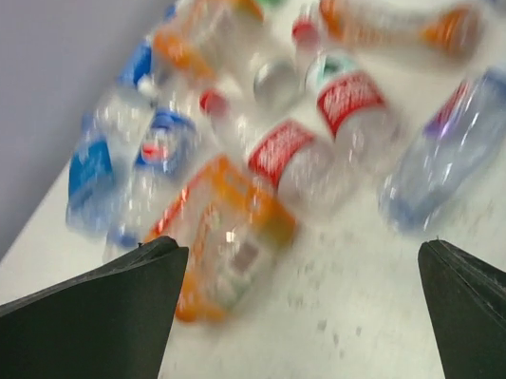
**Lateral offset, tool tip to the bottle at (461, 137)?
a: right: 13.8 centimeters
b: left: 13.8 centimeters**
a

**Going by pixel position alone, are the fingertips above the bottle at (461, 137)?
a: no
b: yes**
a

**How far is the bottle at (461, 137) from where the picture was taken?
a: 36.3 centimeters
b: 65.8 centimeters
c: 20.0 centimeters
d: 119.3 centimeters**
a

